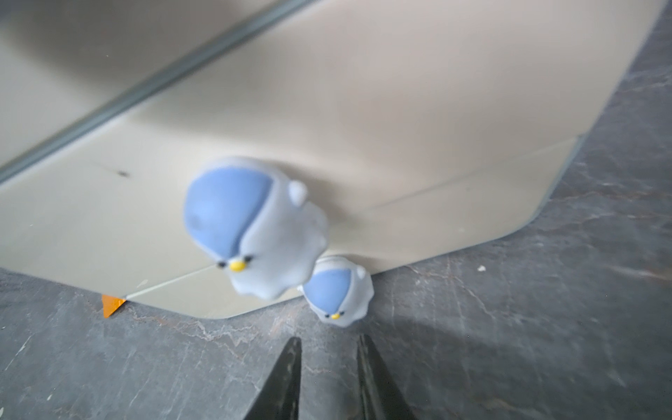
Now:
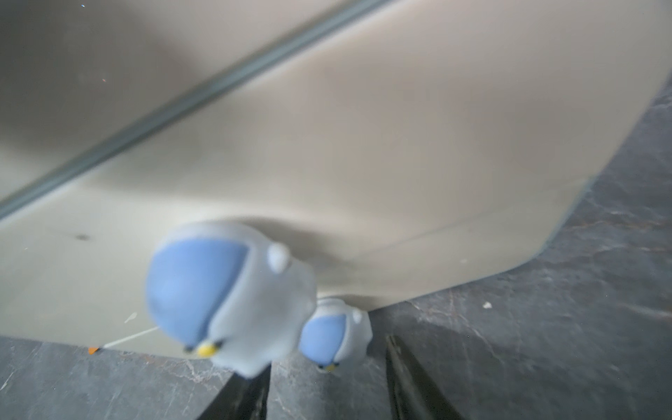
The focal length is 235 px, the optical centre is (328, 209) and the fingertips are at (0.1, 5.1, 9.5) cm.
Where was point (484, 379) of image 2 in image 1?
[475, 332]
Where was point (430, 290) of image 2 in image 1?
[428, 255]
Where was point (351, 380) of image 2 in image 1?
[353, 336]
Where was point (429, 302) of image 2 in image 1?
[428, 266]
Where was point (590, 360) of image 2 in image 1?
[572, 313]
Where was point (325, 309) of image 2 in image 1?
[332, 264]
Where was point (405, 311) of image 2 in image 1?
[405, 275]
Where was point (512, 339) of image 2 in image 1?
[503, 297]
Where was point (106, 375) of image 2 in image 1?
[121, 336]
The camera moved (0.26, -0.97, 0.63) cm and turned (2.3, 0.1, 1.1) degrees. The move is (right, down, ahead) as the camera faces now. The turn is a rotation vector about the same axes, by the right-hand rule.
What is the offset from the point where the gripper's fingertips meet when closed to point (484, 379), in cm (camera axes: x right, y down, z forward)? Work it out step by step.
In image 1: (475, 332)
Lens distortion: small
Corrected for the turn = (475, 332) rotated by (-2.3, -0.1, -1.1) degrees = (480, 341)
Shift in y = 341 − 379 = -38 px
Pixels from centre = 341 − 209 = 132 px
Depth = (focal length × move down − pixels from centre × move ahead) ÷ shift = (235 × (-0.97) − 132 × 0.63) ÷ (-38) = (-227.95 − 83.16) ÷ (-38) = -311.11 ÷ (-38) = 8.2 cm
Right of the camera ≈ 5.4 cm
Down from the camera ≈ 5.6 cm
From the fingertips = (right, down, depth) − fingertips = (5.4, 5.6, 8.2) − (0.1, 5.1, 9.5) = (5.3, 0.5, -1.3) cm
Between the fingers? no
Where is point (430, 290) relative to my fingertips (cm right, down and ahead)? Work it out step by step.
In image 1: (428, 255)
Lens distortion: small, but non-square pixels can throw off triangulation
Depth ≈ 10.2 cm
Right of the camera ≈ 4.4 cm
Down from the camera ≈ 3.3 cm
From the fingertips = (right, down, depth) − fingertips = (4.4, 3.3, 10.2) − (0.1, 5.1, 9.5) = (4.3, -1.8, 0.7) cm
Between the fingers? maybe
